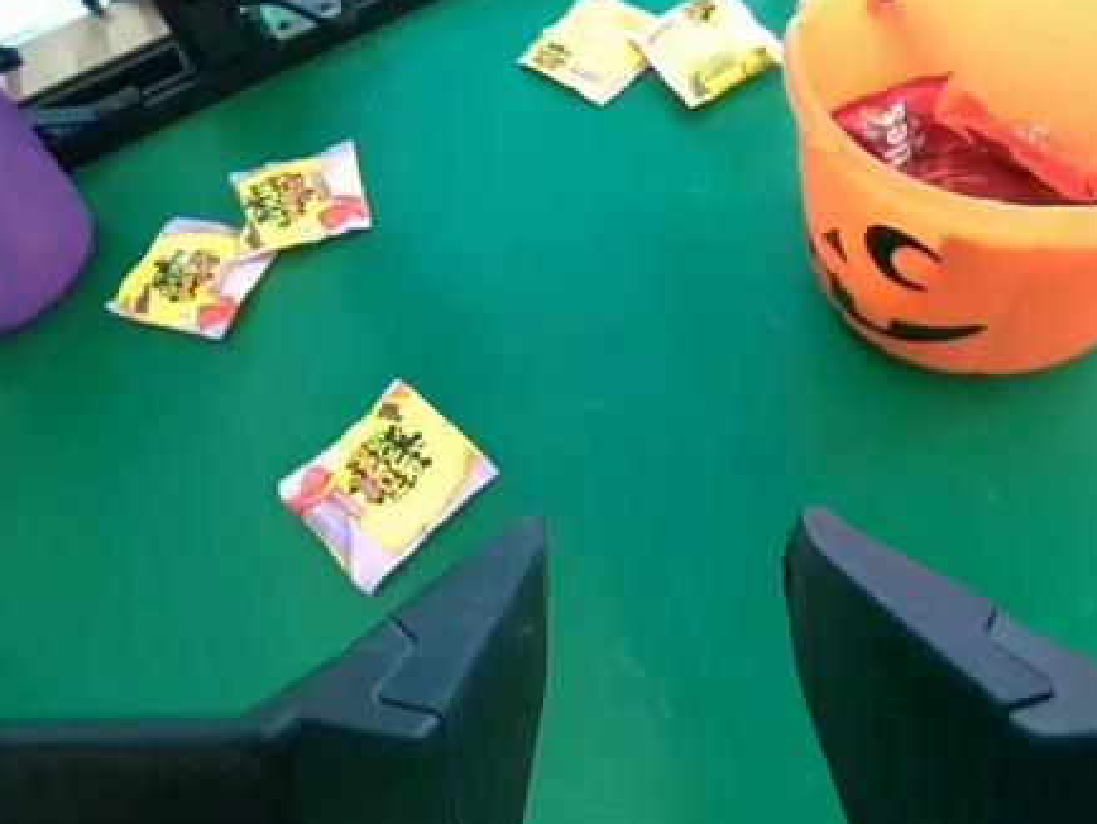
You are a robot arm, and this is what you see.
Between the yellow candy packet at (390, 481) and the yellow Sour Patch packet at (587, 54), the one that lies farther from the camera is the yellow Sour Patch packet.
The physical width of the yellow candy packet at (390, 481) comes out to 8.1 centimetres.
